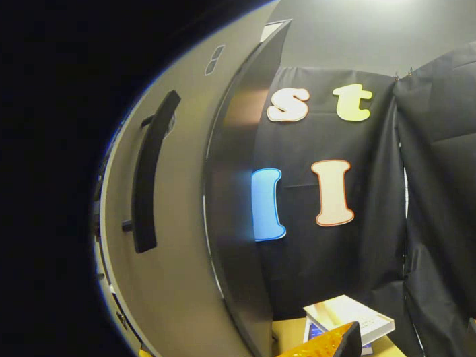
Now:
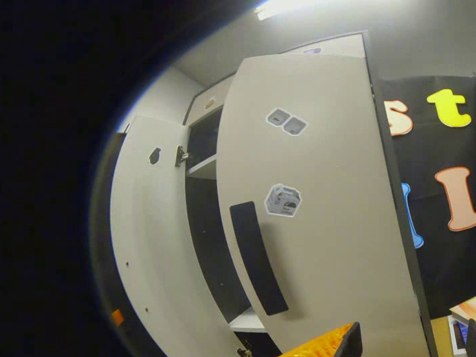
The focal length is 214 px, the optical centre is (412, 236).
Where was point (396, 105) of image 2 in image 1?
[300, 93]
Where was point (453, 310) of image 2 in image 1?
[306, 309]
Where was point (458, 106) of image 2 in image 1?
[362, 101]
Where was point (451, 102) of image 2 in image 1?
[356, 96]
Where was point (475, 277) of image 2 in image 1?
[343, 279]
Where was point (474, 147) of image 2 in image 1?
[365, 143]
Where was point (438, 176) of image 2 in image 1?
[315, 166]
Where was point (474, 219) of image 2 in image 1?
[346, 216]
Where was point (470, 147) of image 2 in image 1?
[360, 143]
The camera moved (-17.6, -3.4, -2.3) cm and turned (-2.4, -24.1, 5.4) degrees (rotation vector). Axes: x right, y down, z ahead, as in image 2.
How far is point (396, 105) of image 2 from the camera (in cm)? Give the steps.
Same point in image 1: (300, 93)
Lens distortion: too large to triangulate
Depth by eye ~ 76.6 cm
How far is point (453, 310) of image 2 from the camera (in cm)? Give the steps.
Same point in image 1: (306, 309)
Lens distortion: too large to triangulate
Depth by eye ~ 66.5 cm
